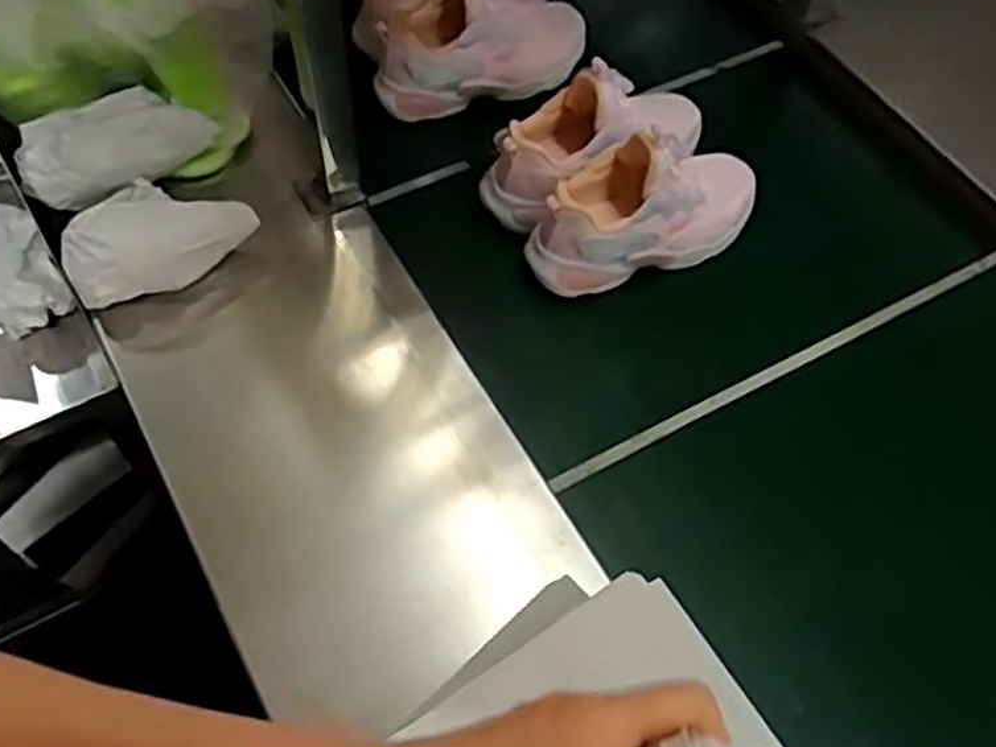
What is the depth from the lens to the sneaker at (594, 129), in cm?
77.6
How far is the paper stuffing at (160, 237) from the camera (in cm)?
71.6
